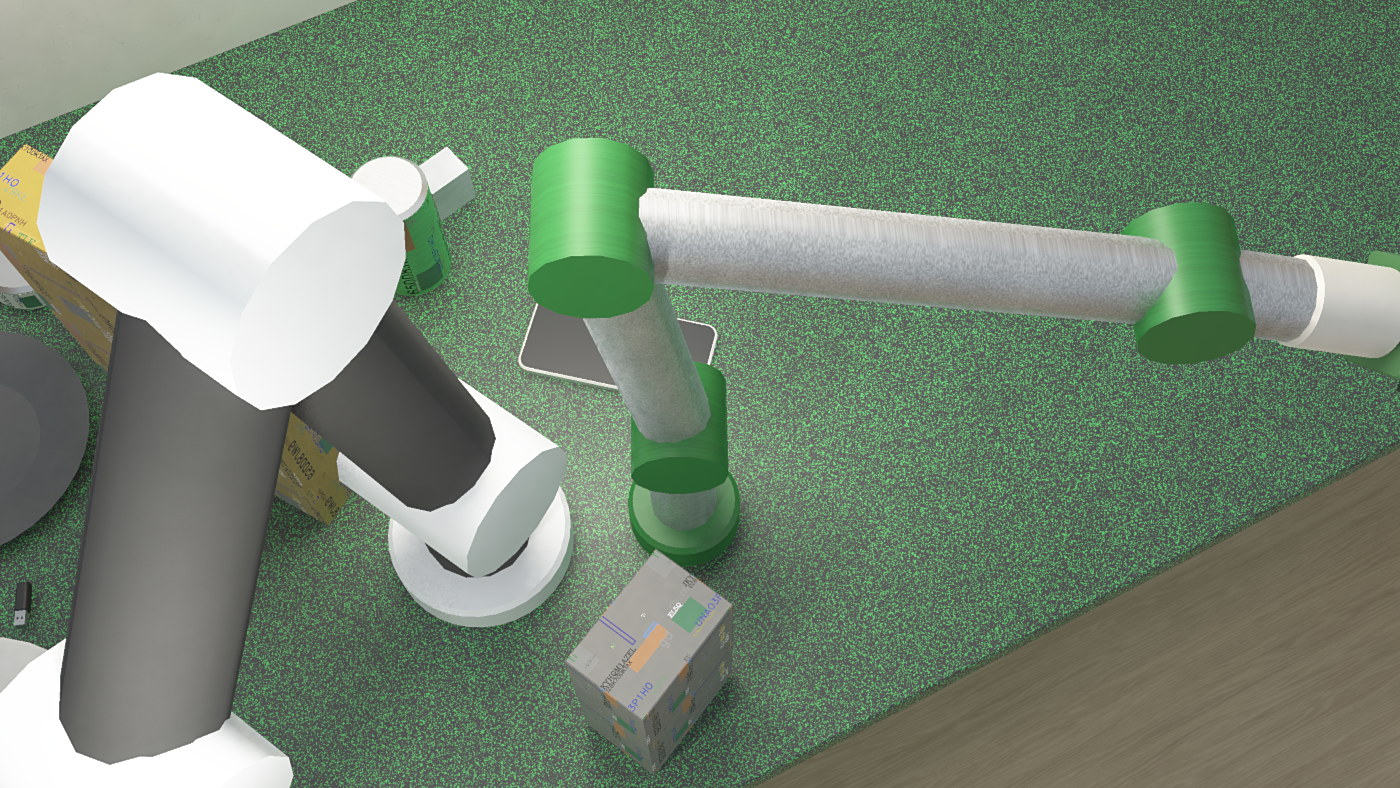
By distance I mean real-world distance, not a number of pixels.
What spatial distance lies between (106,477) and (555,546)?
1.611 ft

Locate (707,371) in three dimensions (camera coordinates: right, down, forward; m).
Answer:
(0.005, -0.016, 1.006)

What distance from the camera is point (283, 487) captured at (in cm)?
113.5

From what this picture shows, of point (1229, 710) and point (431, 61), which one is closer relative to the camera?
point (431, 61)

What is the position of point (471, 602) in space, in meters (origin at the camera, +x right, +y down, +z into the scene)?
(-0.173, 0.158, 1.104)

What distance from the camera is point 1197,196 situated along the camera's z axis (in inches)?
50.98

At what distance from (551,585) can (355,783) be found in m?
0.204

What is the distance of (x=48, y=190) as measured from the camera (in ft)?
2.064

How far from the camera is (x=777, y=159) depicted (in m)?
1.319

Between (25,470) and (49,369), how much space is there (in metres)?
0.089

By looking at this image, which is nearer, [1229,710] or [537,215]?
[537,215]

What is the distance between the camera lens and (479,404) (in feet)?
3.293

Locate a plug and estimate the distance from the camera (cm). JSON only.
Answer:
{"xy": [22, 603], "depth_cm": 113.4}

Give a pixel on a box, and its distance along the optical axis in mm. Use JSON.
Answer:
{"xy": [653, 661], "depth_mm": 940}

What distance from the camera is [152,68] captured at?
135.7cm

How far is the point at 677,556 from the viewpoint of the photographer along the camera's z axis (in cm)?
112.7

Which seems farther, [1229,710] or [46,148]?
[1229,710]

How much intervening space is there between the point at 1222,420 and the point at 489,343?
615 millimetres

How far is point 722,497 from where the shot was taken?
1.138 m
